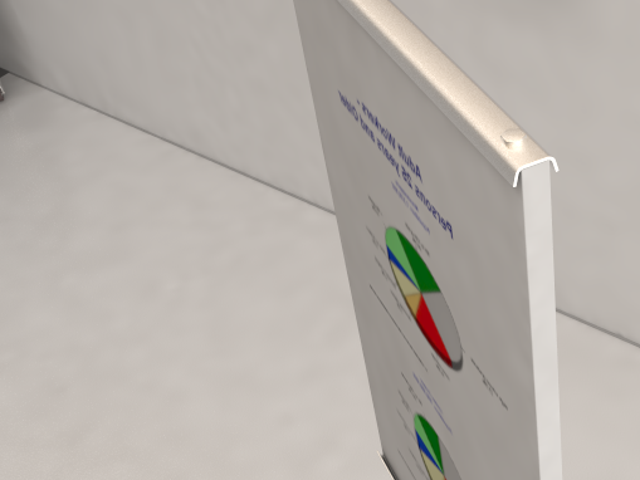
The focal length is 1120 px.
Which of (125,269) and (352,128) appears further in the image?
(125,269)

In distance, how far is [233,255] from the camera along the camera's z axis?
435cm

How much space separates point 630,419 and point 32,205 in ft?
8.94

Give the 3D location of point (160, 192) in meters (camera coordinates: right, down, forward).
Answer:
(-0.67, -0.20, 4.77)

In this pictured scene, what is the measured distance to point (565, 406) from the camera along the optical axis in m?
3.46

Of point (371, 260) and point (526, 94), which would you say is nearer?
point (371, 260)

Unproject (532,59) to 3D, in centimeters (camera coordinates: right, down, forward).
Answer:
(62, -53, 325)

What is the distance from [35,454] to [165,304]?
76cm

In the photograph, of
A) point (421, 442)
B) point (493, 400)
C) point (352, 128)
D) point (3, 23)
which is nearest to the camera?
point (493, 400)

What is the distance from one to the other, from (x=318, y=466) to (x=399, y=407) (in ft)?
5.61

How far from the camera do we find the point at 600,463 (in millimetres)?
3267

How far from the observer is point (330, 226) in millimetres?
4398

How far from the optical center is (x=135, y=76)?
4.97 m

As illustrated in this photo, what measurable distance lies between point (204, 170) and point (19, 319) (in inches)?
41.3

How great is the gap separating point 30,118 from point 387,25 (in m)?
4.52

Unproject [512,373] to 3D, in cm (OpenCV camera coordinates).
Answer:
(20, 14, 116)

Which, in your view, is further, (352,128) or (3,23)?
(3,23)

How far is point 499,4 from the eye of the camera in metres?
3.23

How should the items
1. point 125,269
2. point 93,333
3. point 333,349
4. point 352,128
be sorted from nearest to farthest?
point 352,128 → point 333,349 → point 93,333 → point 125,269

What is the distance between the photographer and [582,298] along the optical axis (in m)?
3.69

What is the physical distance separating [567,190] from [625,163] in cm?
27

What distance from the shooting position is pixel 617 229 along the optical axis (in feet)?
11.1

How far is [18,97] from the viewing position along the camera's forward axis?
18.5 feet
